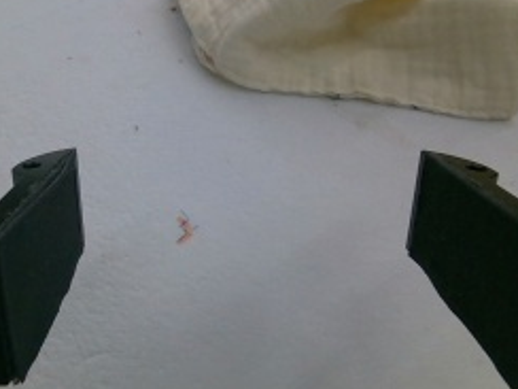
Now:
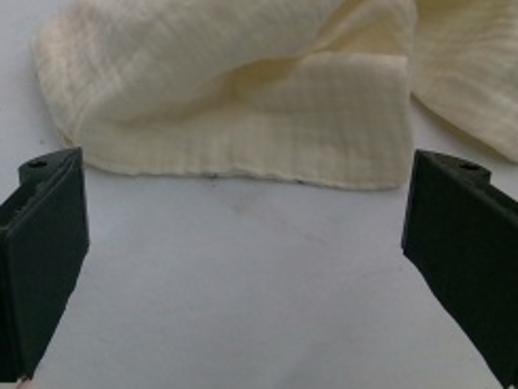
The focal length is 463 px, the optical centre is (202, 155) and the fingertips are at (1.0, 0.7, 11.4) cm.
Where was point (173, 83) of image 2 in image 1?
[312, 8]
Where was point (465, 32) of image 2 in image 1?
out of view
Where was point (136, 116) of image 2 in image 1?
[271, 39]
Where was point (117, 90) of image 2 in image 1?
[263, 9]
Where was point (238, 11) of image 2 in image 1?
out of view
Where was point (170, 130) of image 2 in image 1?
[296, 57]
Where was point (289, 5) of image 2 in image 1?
out of view
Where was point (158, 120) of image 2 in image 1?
[287, 46]
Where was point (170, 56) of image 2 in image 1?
out of view
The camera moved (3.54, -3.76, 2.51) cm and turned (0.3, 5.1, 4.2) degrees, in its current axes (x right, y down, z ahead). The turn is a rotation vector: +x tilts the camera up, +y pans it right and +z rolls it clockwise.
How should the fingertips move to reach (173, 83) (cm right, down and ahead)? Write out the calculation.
Same point in image 1: (312, 8)
Lens distortion: small
With the camera's turn undone = (312, 8) rotated by (-0.3, -5.1, -4.2) degrees = (258, 7)
Parallax in x = 258 − 173 = 85 px
Pixels from centre = 258 − 202 = 56 px
Depth = (focal length × move right − pixels from centre × move ahead) ÷ parallax = (463 × 3.54 − 56 × 2.51) ÷ 85 = (1639.02 − 140.56) ÷ 85 = 1498.46 ÷ 85 = 17.6 cm
Right of the camera = (x − centre x) × depth ÷ focal length = (173 − 202) × 17.6 ÷ 463 = -1.1 cm
Down from the camera = (y − centre y) × depth ÷ focal length = (83 − 155) × 17.6 ÷ 463 = -2.7 cm
From the fingertips = (right, down, depth) − fingertips = (-1.1, -2.7, 17.6) − (1.0, 0.7, 11.4) = (-2.1, -3.4, 6.2) cm
Between the fingers? no
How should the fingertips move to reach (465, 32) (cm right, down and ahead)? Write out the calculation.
Same point in image 1: out of view, so can't triangulate
Depth ≈ 21.7 cm
Right of the camera ≈ 12.5 cm
Down from the camera ≈ -5.8 cm
From the fingertips = (right, down, depth) − fingertips = (12.5, -5.8, 21.7) − (1.0, 0.7, 11.4) = (11.5, -6.5, 10.3) cm
Between the fingers? no
